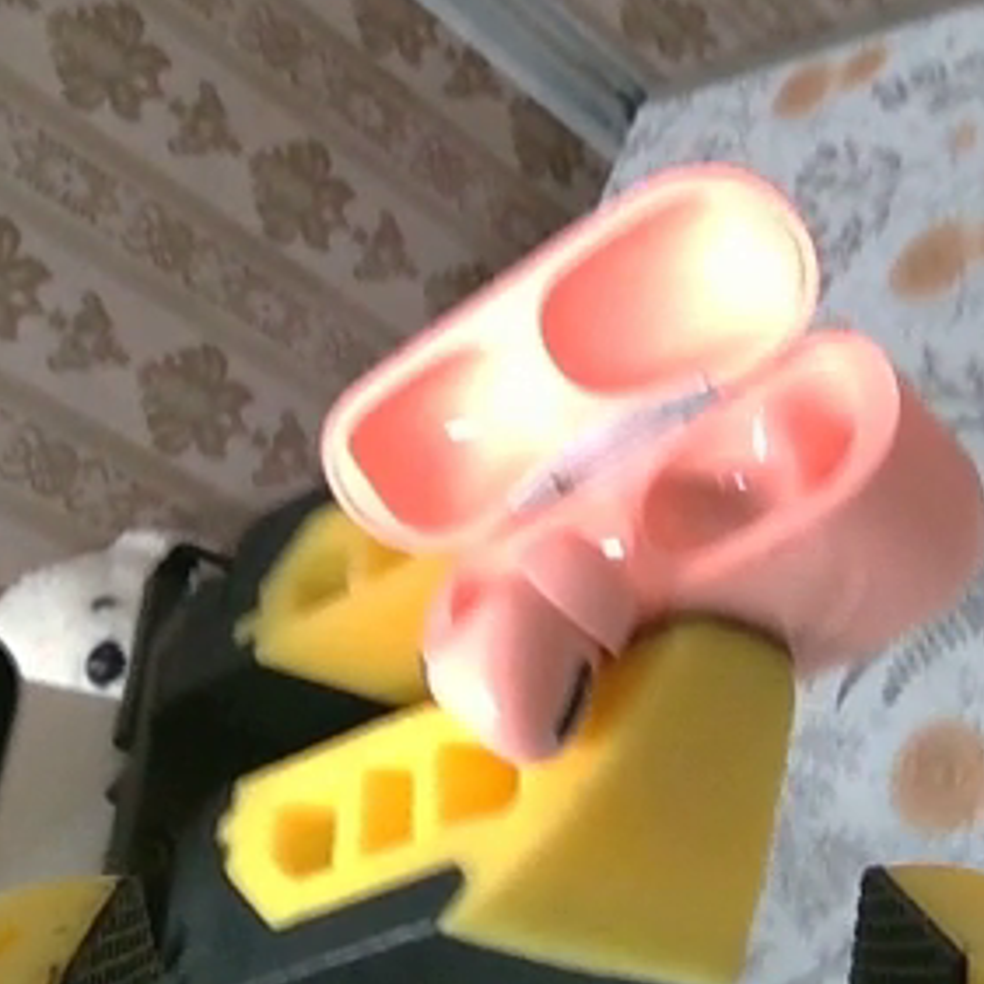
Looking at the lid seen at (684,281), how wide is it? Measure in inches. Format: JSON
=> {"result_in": 0.8}
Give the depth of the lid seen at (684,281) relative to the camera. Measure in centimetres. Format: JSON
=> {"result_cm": 13.7}
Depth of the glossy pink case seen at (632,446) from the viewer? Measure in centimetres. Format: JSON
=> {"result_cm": 14.4}
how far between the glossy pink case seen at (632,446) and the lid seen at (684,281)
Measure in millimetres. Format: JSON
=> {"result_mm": 18}
